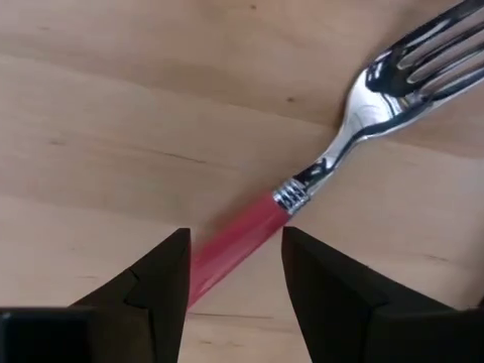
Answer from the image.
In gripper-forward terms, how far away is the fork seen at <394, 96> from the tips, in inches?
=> About 0.3 inches.
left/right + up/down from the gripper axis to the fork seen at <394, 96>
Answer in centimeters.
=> The gripper should go 4.7 centimeters right and 4.6 centimeters up.
